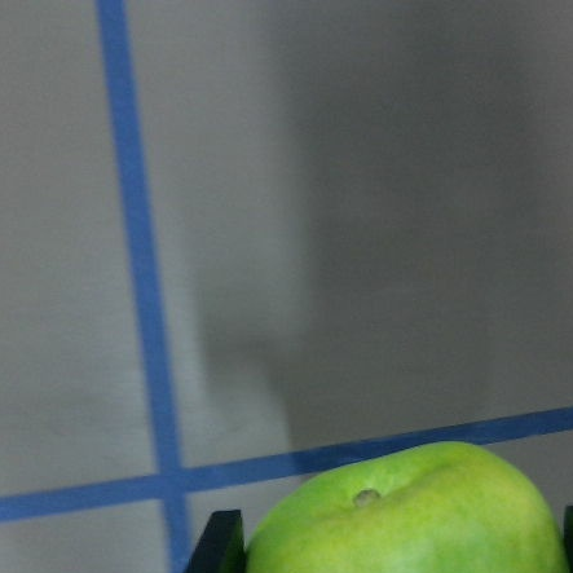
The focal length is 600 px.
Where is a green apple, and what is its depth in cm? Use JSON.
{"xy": [437, 530], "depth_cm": 12.4}
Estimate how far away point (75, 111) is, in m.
0.21
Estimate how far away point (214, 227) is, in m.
0.23
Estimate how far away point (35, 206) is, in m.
0.21
